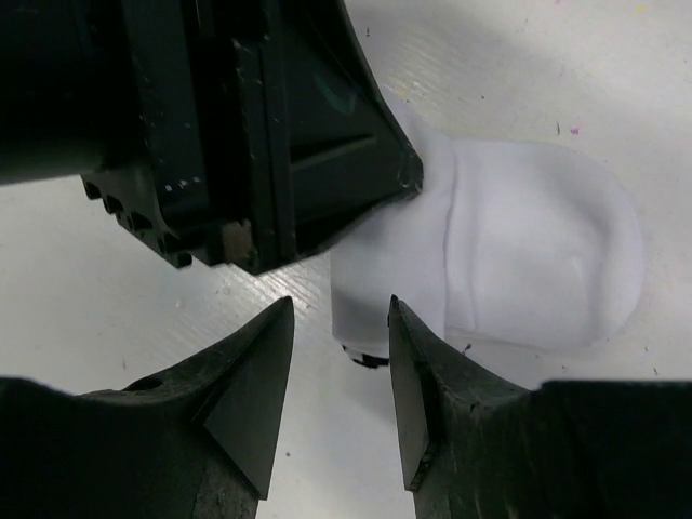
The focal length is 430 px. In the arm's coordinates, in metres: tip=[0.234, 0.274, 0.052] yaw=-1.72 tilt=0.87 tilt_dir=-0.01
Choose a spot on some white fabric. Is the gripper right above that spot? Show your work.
White fabric: at (517, 248)
Going straight down, the gripper lands at: (352, 301)
Gap right in the picture ≈ 0.068 m
Gap up in the picture ≈ 0.021 m
Picture right, in the arm's axes = (cos(yaw), sin(yaw)) = (cos(-1.72), sin(-1.72)) = (-0.149, -0.989)
Picture up, in the arm's axes = (-sin(yaw), cos(yaw)) = (0.989, -0.149)
Move = gap right × picture right + gap up × picture up = 0.068 × (-0.149, -0.989) + 0.021 × (0.989, -0.149) = (0.011, -0.070) m
Goal = tip + move = (0.234, 0.274) + (0.011, -0.070) = (0.245, 0.204) m
Length of the move = √(0.011² + (-0.070)²) = 0.071 m
Lined up (within 0.02 m)? 0.071 ≥ 0.02, so no
